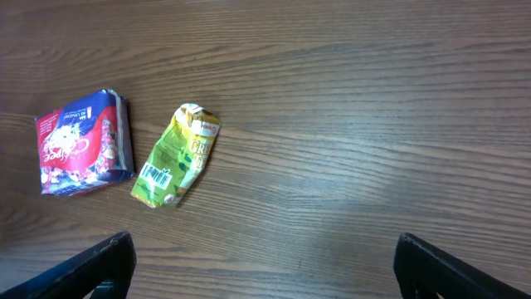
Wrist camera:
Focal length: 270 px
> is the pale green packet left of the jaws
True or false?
True.
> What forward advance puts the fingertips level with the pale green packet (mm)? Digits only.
223
